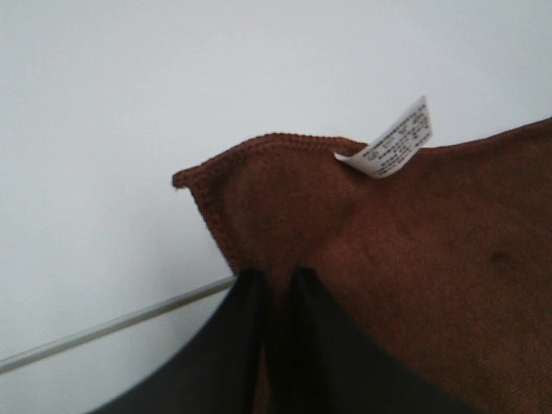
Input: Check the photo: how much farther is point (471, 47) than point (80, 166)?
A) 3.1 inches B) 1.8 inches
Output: A
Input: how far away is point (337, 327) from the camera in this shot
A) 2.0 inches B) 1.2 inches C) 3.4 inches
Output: C
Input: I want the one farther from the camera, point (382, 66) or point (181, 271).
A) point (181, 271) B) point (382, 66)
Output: B
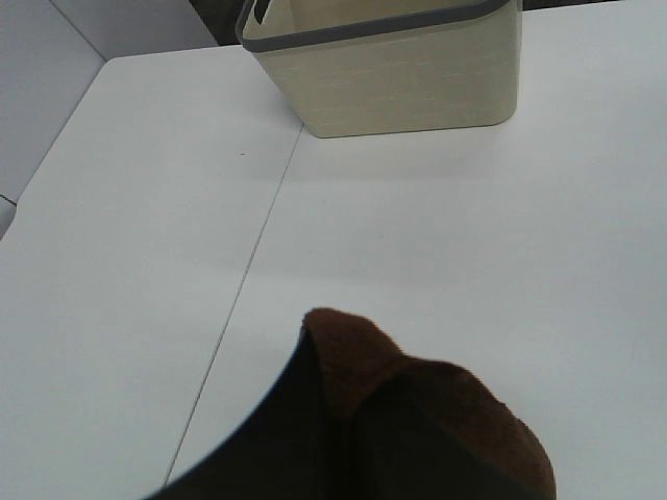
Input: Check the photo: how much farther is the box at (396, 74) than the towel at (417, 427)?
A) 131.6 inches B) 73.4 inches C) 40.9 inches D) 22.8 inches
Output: D
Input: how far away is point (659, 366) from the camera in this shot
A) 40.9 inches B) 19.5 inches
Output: B
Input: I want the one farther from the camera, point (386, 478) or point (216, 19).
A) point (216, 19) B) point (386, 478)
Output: A
